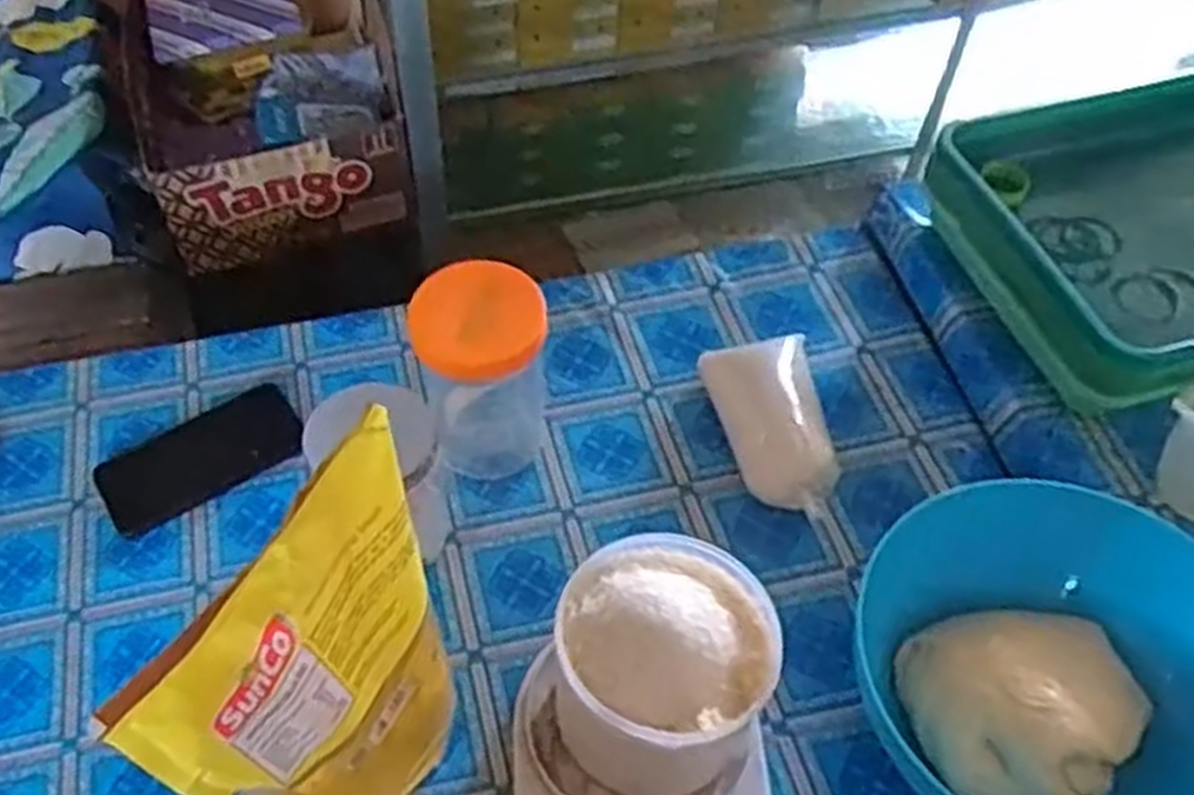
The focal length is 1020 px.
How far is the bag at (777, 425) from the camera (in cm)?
78.9
